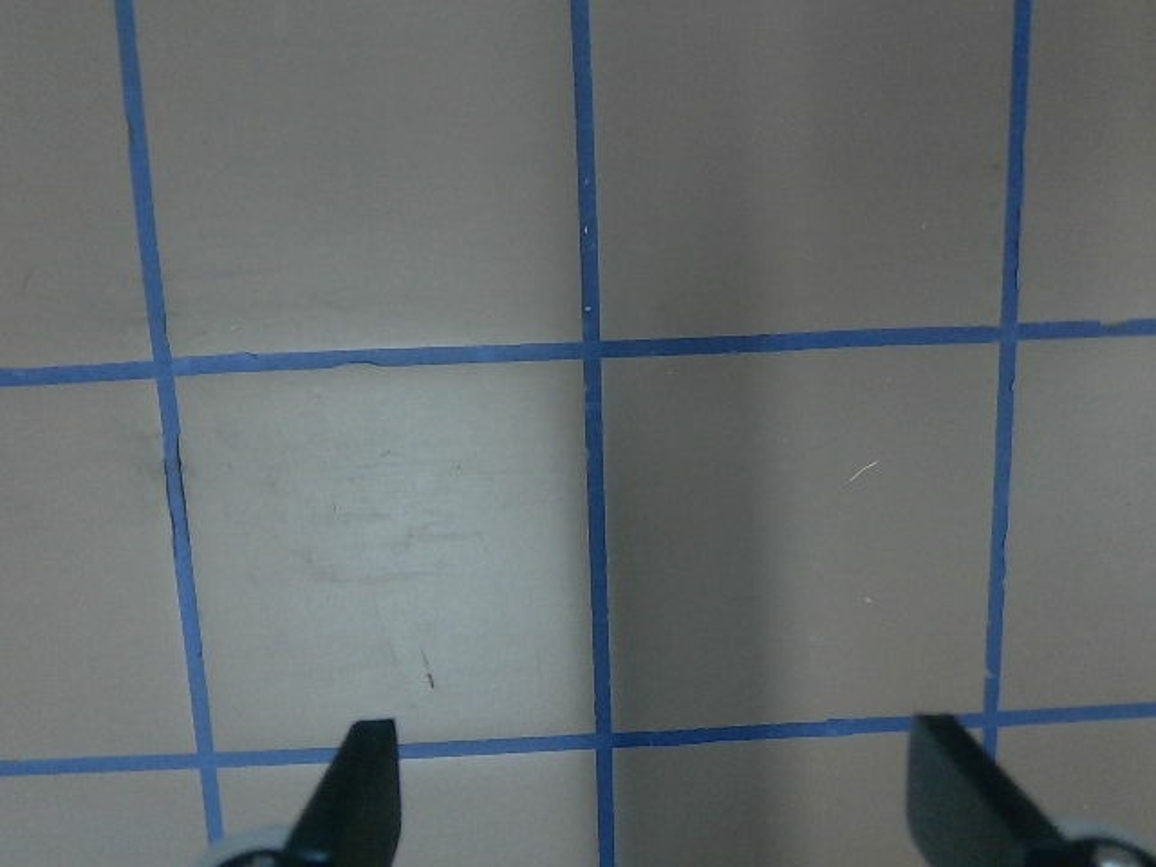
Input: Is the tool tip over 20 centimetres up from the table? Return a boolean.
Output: True
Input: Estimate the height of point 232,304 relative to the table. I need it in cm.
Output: 0.0 centimetres
